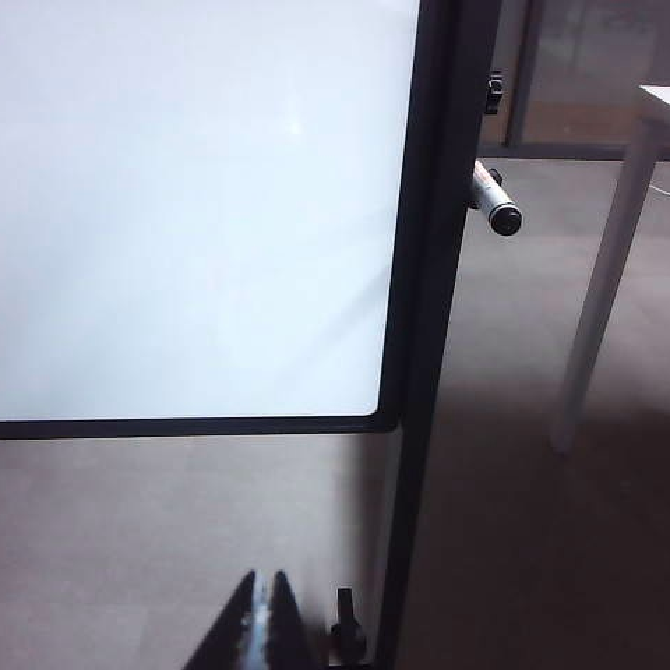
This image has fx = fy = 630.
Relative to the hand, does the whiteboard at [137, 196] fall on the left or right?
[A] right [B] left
B

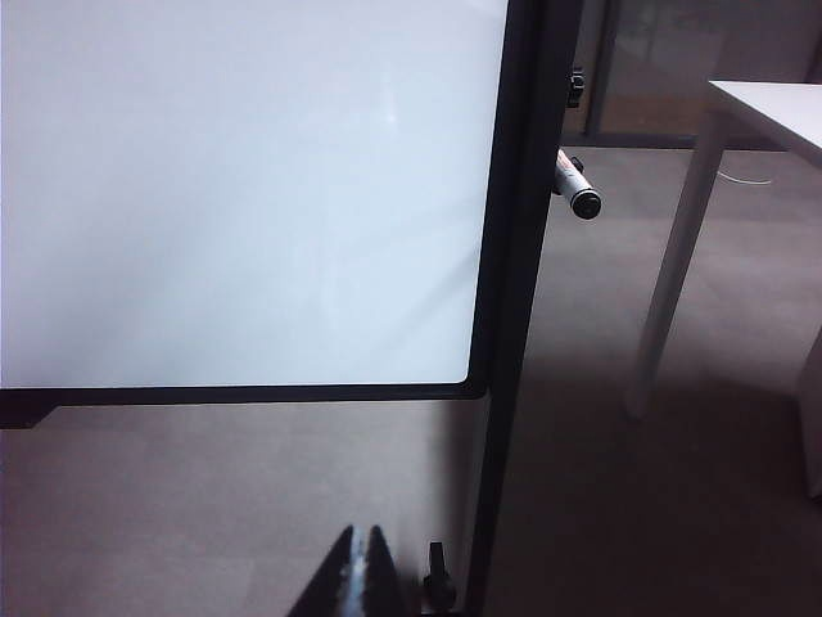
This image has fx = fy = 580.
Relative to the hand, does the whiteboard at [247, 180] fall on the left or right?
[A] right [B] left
B

